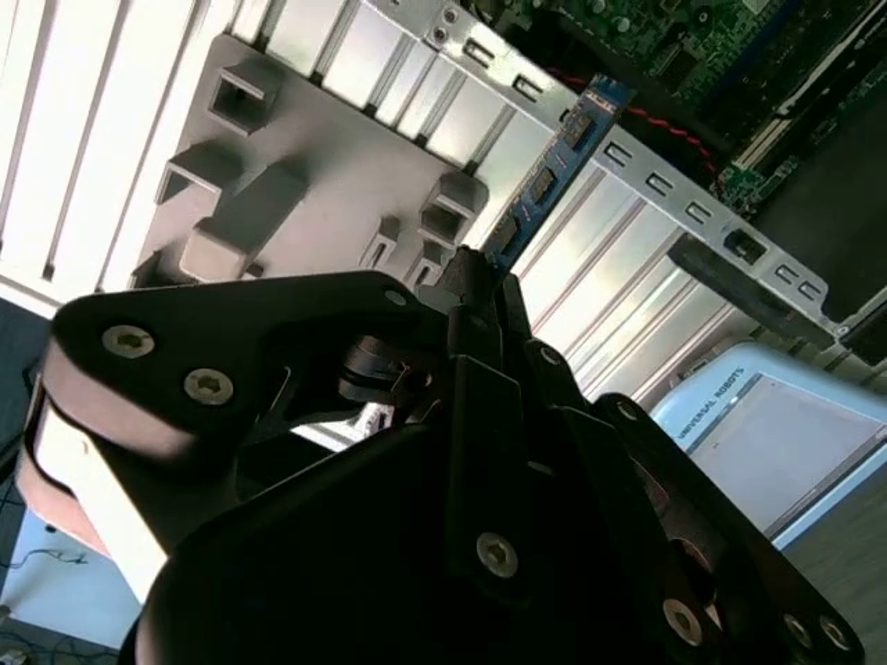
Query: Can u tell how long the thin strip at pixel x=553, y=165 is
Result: 5.6cm
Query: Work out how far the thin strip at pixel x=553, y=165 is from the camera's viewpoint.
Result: 15.1cm
